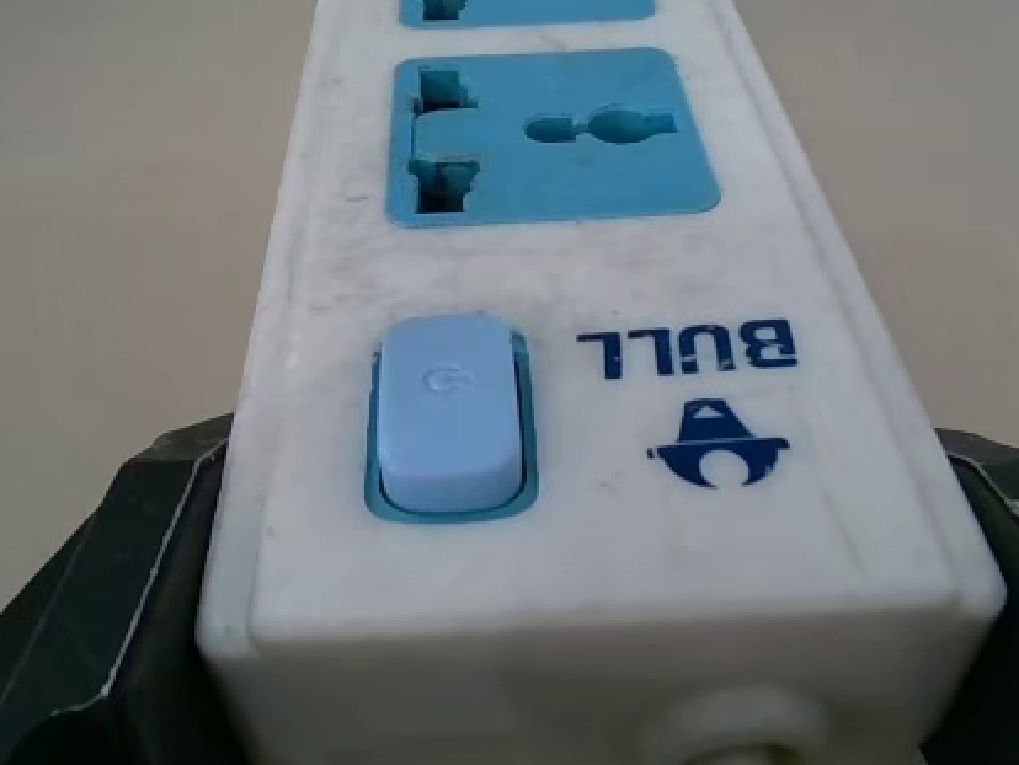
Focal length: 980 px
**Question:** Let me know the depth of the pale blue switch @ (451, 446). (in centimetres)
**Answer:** 6.8 cm

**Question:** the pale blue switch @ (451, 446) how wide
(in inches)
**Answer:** 0.4 in

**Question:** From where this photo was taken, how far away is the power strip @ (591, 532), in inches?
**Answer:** 2.6 in

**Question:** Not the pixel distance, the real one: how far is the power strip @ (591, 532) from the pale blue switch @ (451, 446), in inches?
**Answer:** 0.4 in

